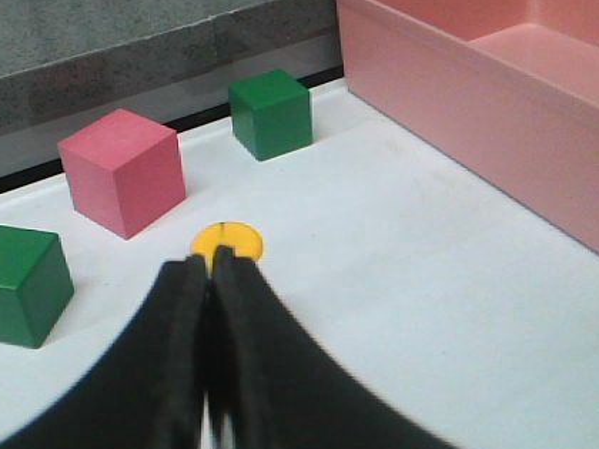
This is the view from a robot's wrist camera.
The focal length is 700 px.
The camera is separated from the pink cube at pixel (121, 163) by 461 mm.
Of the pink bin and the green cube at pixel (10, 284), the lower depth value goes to the green cube.
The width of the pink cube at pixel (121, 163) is 90 mm.
